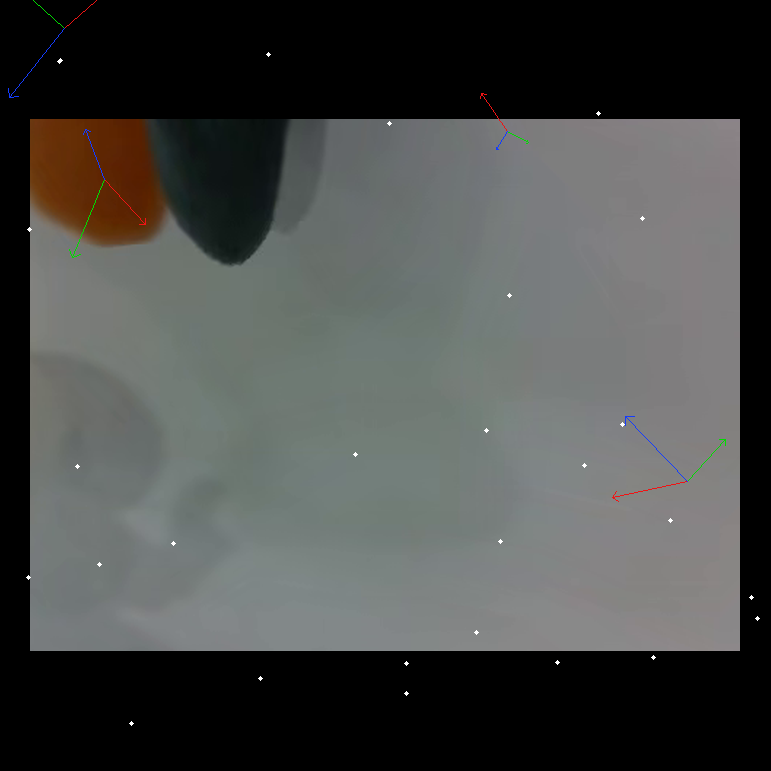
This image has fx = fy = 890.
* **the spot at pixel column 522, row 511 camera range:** 309 mm.
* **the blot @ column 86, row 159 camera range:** 249 mm.
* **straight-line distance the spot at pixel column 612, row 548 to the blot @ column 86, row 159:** 214 mm.
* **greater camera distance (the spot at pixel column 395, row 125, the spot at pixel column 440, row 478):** The spot at pixel column 440, row 478.
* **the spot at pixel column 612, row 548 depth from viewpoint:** 315 mm.
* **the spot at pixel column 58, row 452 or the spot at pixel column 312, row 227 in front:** The spot at pixel column 312, row 227.
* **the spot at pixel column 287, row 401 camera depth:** 290 mm.
